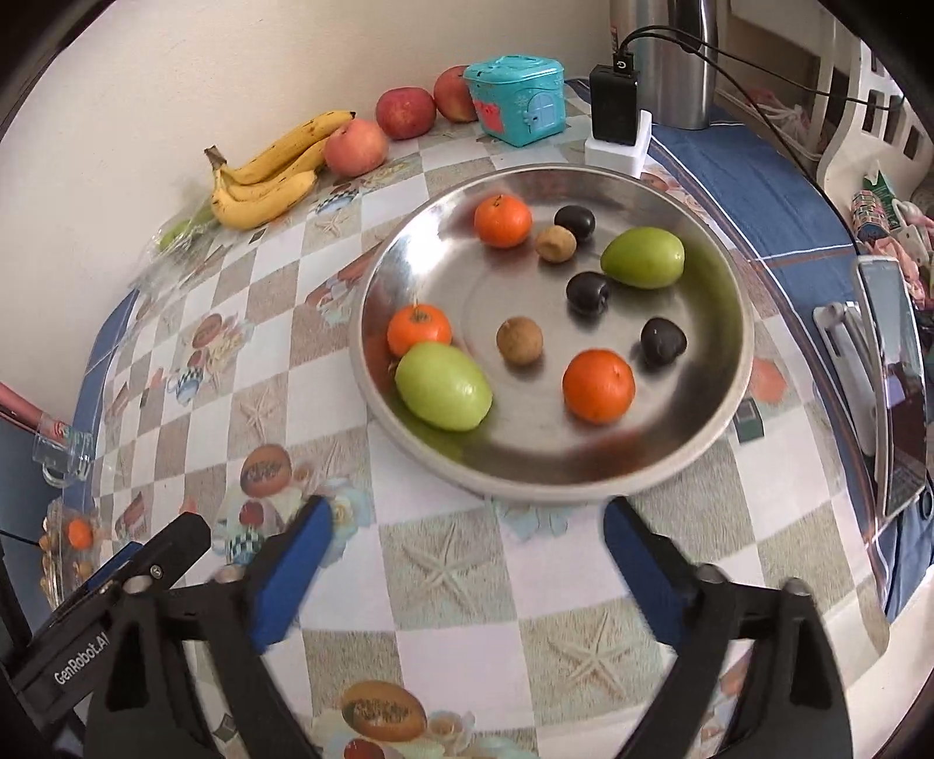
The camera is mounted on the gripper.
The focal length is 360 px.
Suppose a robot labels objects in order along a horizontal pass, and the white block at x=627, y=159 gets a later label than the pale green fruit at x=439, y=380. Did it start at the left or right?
left

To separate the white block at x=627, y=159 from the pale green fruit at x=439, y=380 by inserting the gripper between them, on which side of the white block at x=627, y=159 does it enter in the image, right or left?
left

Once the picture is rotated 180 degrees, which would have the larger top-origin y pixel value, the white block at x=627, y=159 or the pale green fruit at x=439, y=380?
the white block

